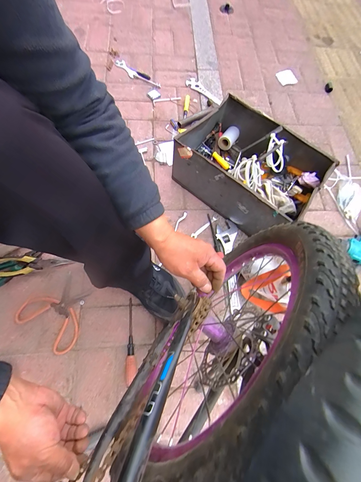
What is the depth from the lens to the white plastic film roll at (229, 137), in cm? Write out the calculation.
Edge pixels: (238, 128), (219, 148)
Real size parallel to the image plane ≈ 9.6 cm
Size in pixels = √((238 − 219)² + (148 − 128)²) = 28 px
Focal length ≈ 210 px
Distance = focal length × real size ÷ size in pixels = 210 × 9.6 ÷ 28 = 72.0 cm
